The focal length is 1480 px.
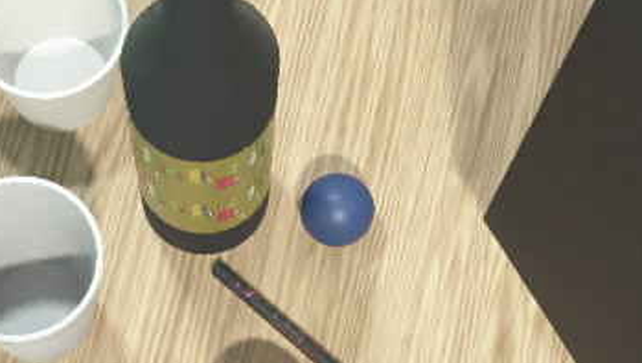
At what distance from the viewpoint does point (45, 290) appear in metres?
0.85

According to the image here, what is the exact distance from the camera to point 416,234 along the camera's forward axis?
87.9 cm

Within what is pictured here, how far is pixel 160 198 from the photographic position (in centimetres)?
79.5

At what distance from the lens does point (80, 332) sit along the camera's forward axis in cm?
80.1

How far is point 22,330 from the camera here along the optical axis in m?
0.84

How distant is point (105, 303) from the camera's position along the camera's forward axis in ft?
2.80

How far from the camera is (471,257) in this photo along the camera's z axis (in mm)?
876

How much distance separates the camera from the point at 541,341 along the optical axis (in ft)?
2.82
